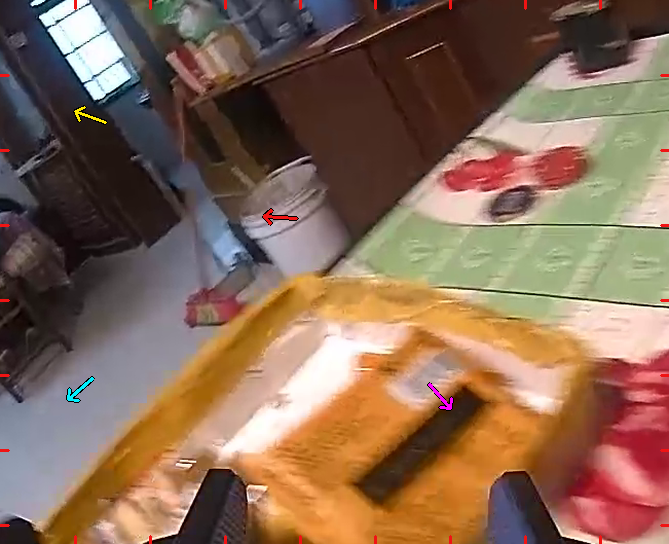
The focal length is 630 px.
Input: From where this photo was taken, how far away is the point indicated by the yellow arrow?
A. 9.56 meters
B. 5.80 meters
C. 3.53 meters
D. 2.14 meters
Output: C
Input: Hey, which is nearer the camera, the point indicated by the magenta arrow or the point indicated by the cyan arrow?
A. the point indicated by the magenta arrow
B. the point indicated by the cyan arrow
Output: A
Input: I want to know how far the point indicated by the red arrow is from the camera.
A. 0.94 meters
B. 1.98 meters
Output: B
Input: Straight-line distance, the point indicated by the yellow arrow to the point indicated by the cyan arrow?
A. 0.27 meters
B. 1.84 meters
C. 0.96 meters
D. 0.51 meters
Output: B
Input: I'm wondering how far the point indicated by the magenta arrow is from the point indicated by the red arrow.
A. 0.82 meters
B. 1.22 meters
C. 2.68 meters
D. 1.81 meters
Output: D
